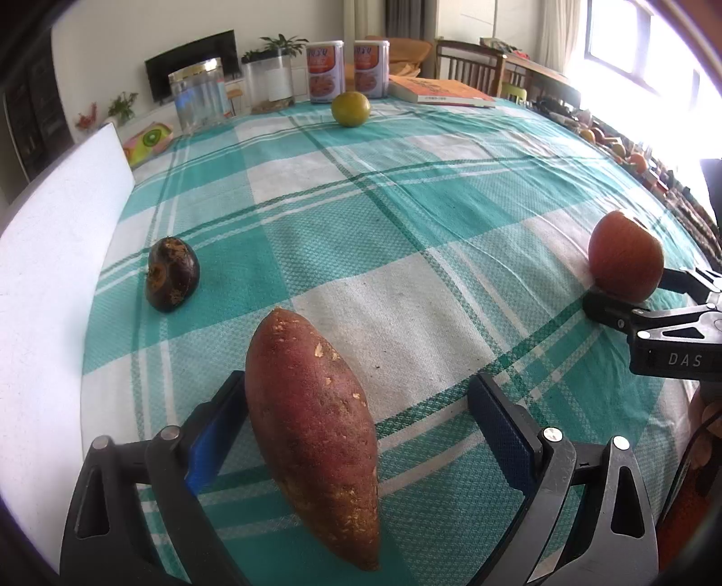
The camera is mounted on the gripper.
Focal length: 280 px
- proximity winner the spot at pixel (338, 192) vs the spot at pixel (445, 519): The spot at pixel (445, 519)
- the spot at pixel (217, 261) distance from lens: 160 millimetres
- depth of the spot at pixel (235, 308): 138 millimetres
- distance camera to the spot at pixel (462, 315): 133 millimetres
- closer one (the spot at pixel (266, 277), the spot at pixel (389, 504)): The spot at pixel (389, 504)
